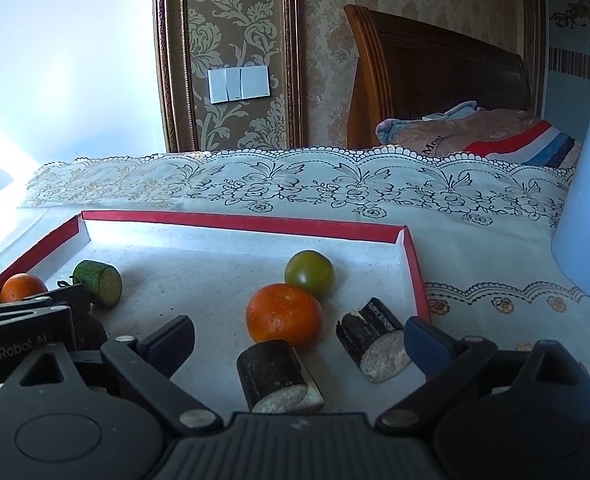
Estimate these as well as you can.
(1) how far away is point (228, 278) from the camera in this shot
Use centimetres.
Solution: The depth is 25.9 cm.
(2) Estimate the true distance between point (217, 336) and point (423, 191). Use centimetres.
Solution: Estimated: 30.5 cm.
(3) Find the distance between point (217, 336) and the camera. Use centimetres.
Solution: Roughly 20.8 cm.
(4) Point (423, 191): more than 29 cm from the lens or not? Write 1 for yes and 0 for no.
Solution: 1
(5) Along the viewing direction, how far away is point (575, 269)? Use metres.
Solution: About 0.230 m.
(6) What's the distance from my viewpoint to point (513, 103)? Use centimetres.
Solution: It's roughly 170.3 cm from the lens.
